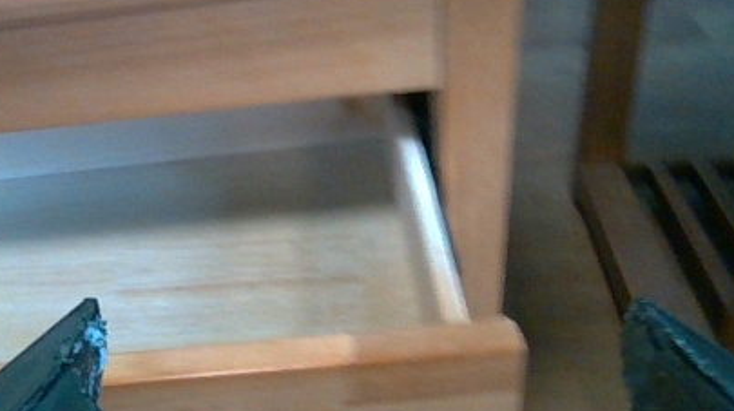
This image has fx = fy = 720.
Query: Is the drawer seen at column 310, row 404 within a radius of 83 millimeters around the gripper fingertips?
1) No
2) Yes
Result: 1)
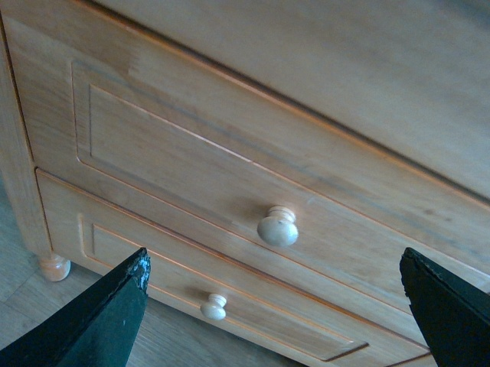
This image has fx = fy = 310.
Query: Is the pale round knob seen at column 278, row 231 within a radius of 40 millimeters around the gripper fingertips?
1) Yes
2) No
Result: 2)
